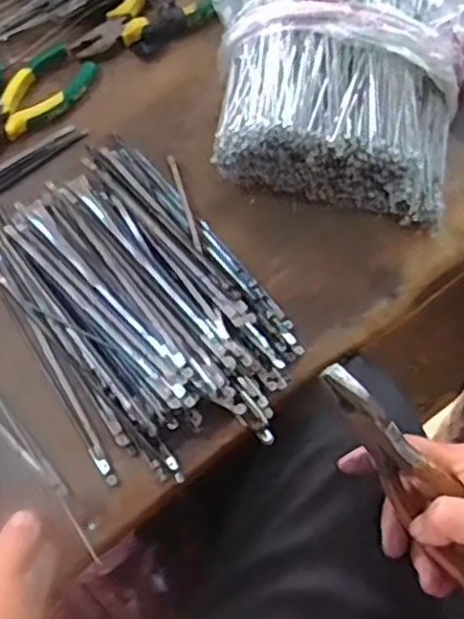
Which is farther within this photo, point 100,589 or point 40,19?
point 100,589

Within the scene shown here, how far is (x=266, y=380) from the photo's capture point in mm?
481

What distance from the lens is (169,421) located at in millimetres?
467

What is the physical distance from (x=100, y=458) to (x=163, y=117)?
0.28 meters

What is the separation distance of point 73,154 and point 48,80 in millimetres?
88

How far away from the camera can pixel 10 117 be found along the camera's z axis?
56.1 cm

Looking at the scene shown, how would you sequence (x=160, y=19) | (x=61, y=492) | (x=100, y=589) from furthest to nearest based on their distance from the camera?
(x=100, y=589), (x=160, y=19), (x=61, y=492)

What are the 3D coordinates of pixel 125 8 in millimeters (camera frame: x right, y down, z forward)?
(-95, -268, 606)

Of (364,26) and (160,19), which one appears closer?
(364,26)

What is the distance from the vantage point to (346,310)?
0.51 metres

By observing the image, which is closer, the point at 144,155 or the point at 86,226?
the point at 86,226

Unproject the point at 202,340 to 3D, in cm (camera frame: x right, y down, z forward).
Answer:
(-2.0, 1.9, 45.7)

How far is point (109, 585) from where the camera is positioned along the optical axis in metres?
0.94

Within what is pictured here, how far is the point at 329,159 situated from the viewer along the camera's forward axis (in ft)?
1.58

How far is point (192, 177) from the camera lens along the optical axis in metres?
0.55

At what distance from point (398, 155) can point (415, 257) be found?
0.289ft

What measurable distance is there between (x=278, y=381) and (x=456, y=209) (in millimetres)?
196

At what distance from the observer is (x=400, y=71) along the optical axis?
50.5cm

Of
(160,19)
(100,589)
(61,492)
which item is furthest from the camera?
(100,589)

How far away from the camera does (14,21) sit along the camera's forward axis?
1.953 ft

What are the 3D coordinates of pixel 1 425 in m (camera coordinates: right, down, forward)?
(-0.155, 0.076, 0.473)

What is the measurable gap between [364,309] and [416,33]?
0.668 ft

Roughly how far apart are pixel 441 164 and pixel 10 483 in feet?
1.24
